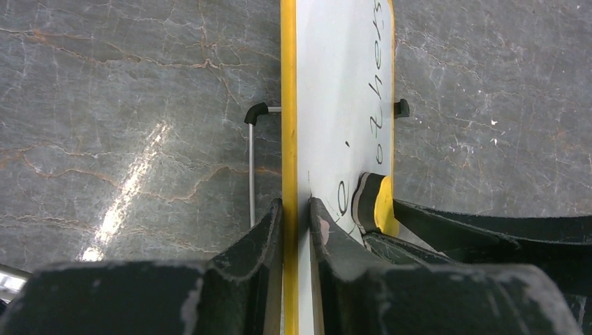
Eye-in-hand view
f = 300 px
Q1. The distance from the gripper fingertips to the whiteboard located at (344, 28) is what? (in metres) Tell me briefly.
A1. Measured from the fingertips, the whiteboard located at (344, 28) is 0.115 meters away.

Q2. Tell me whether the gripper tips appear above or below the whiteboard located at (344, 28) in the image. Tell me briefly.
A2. In the image, the gripper tips are below the whiteboard located at (344, 28).

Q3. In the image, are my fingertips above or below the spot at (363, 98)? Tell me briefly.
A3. In the image, the fingertips are below the spot at (363, 98).

